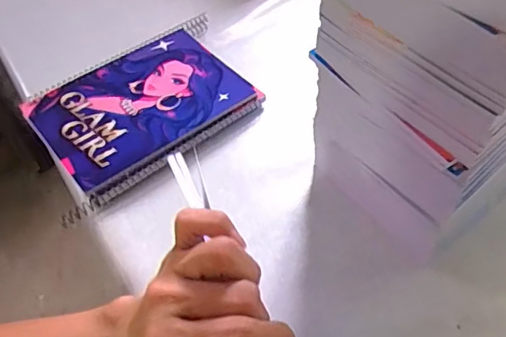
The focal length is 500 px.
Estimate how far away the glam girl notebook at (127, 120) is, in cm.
52.9
